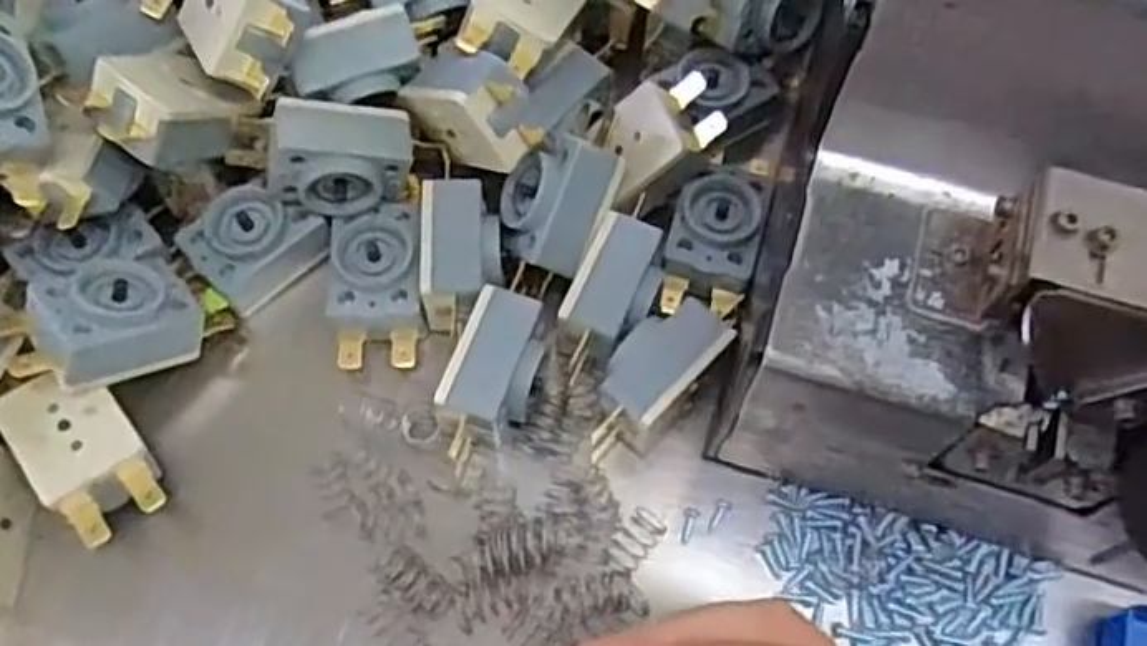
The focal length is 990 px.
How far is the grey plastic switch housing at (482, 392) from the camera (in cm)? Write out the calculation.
Endpoints: (537, 299), (458, 477)
Actual size ≈ 5.3 cm
Size in pixels = √((537 - 458)² + (477 - 299)²) = 195 px
Distance from the camera = focal length × actual size / size in pixels = 990 × 5.3 / 195 = 26.9 cm
